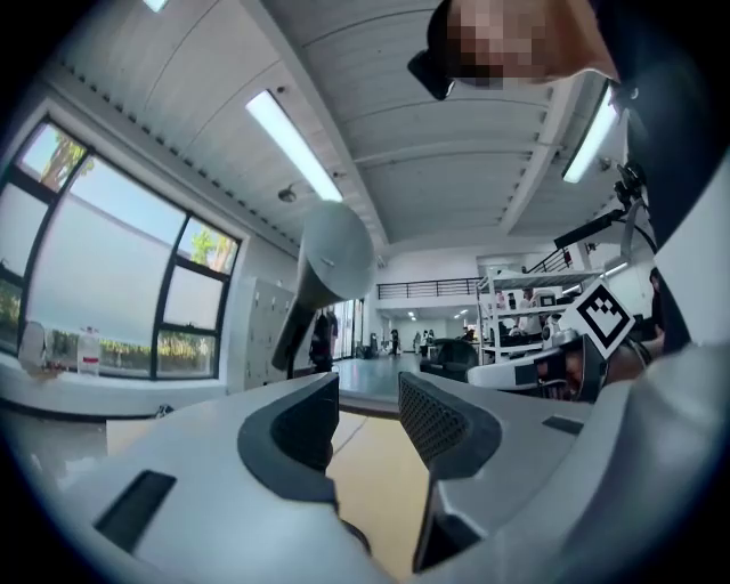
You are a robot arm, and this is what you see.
(1) Which of point column 371, row 405 and point column 396, row 293 is the camera farther from?
Solution: point column 396, row 293
(2) Report the depth value at point column 516, row 234.
Solution: roughly 2.21 metres
(3) From the camera, how far is point column 303, row 210?
Solution: roughly 2.31 metres
(4) Camera-to-point column 407, row 200 range?
Solution: roughly 2.10 metres
(5) How much more distant than point column 413, row 240 is point column 439, row 254?
Solution: roughly 2.11 metres
